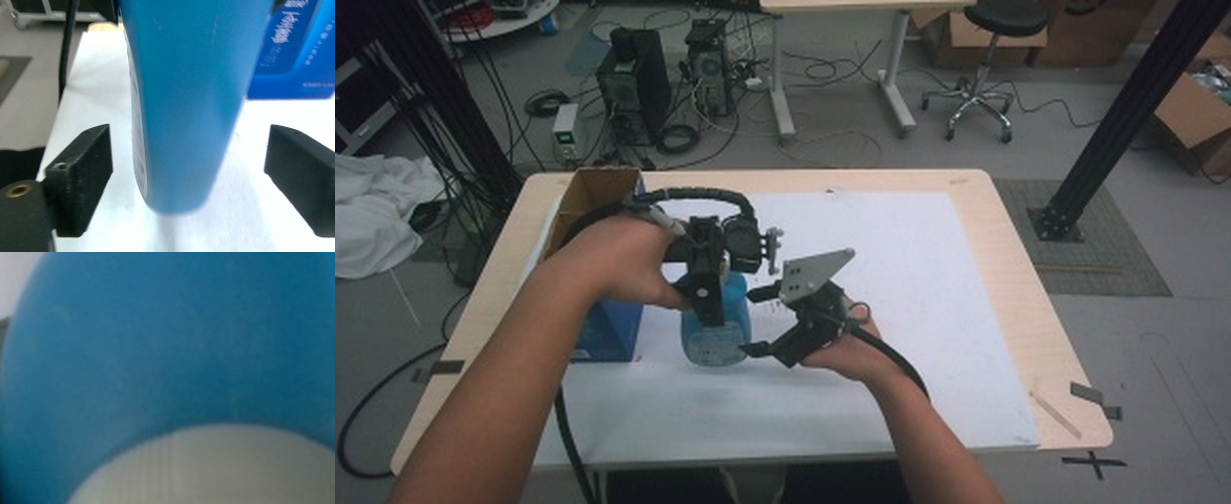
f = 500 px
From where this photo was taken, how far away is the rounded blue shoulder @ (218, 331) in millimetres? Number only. 68
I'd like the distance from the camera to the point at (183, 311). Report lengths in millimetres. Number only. 69
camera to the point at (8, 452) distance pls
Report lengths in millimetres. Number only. 75
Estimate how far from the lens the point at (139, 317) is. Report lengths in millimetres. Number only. 69
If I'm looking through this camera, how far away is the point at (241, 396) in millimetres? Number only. 67
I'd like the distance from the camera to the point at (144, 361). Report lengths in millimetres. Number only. 68
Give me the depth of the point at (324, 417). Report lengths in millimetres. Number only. 68
